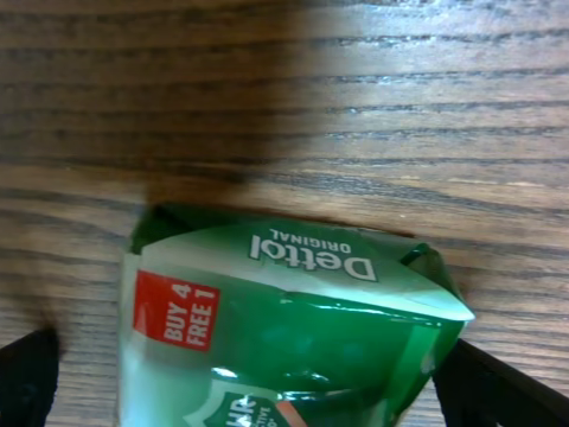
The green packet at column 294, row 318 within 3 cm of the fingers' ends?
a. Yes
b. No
b
